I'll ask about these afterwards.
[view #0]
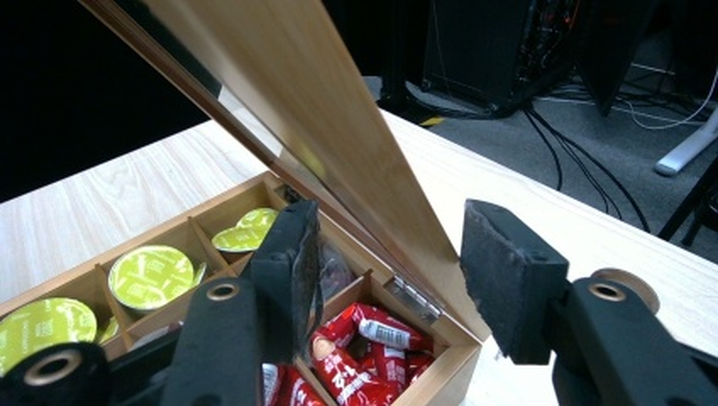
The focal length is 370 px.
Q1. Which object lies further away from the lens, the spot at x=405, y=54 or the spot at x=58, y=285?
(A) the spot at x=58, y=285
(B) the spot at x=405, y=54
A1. (B) the spot at x=405, y=54

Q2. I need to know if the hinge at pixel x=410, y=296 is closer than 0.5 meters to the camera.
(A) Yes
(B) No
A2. (A) Yes

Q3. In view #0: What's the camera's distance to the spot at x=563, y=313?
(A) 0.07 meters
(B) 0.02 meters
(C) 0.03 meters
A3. (A) 0.07 meters

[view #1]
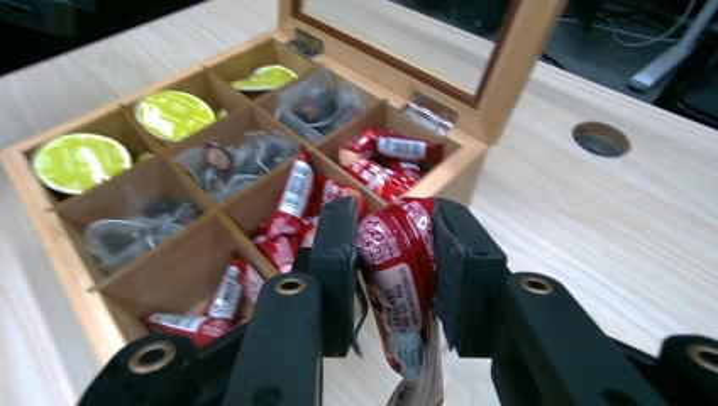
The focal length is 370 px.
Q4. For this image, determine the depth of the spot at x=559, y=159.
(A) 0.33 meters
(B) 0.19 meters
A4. (A) 0.33 meters

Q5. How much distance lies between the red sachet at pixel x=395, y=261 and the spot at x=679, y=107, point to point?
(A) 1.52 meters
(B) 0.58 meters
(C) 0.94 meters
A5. (C) 0.94 meters

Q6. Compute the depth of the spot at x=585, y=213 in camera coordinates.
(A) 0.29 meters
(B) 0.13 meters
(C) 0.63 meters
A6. (A) 0.29 meters

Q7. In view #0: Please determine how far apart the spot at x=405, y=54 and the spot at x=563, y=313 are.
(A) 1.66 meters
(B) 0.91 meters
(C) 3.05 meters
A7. (A) 1.66 meters

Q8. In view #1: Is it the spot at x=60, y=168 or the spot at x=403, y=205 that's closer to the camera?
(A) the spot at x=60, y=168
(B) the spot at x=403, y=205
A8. (B) the spot at x=403, y=205

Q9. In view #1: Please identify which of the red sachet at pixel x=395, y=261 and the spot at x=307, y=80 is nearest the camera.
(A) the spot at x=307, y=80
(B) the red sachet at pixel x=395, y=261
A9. (B) the red sachet at pixel x=395, y=261

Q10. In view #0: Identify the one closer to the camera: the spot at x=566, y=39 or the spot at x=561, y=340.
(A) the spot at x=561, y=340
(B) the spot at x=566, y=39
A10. (A) the spot at x=561, y=340

